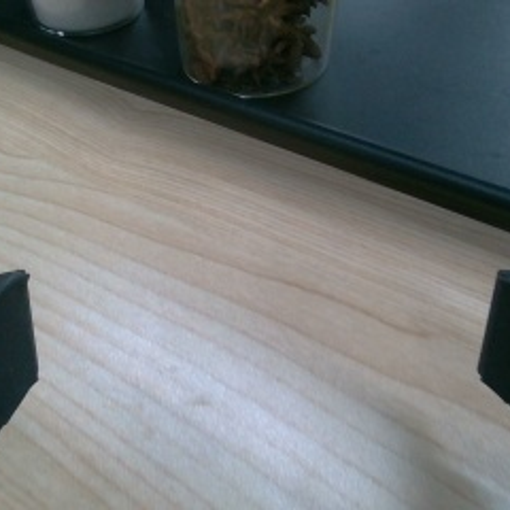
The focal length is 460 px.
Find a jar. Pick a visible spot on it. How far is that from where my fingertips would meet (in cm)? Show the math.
Where the fingertips would meet: pixel (254, 281), depth ~ 11.2 cm
Jar: pixel (253, 43), depth ~ 17.3 cm
Ahead = object depth - fingertip depth = 17.3 - 11.2 = 6.1 cm
Right of the fingertips ~ 0.5 cm
Down from the fingertips ~ -8.6 cm
Distance = sqrt(ahead**2 + right**2 + down**2) = sqrt(6.1**2 + 0.5**2 + (-8.6)**2) = 10.6 cm
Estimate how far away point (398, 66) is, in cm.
19.6
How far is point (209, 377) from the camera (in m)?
0.12
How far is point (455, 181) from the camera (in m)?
0.14
